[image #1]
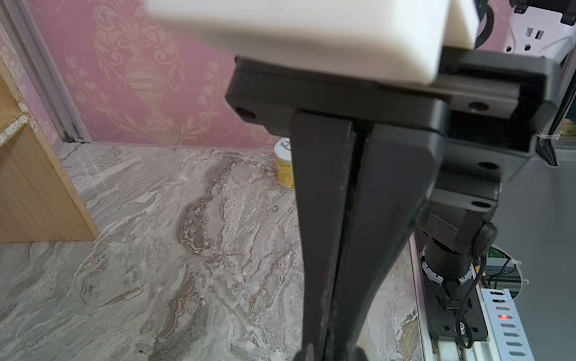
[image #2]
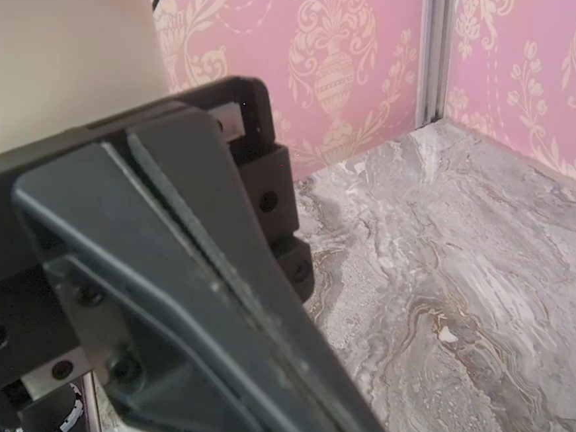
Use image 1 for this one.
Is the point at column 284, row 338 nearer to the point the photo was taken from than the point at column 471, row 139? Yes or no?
no
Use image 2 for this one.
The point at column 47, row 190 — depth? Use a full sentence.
The point at column 47, row 190 lies at roughly 8.3 centimeters from the camera.
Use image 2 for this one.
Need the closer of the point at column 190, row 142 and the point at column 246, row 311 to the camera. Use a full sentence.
In the comparison between the point at column 190, row 142 and the point at column 246, row 311, the closer to the camera is the point at column 246, row 311.
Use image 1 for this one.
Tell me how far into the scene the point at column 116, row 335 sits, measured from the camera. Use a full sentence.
The camera sees the point at column 116, row 335 at a depth of 47.6 centimeters.
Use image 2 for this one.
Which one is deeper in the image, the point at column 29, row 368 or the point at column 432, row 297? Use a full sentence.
Given the point at column 432, row 297 and the point at column 29, row 368, the farther one from the lens is the point at column 432, row 297.
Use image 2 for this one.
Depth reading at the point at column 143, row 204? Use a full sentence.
In camera coordinates, the point at column 143, row 204 has a depth of 8.0 centimeters.
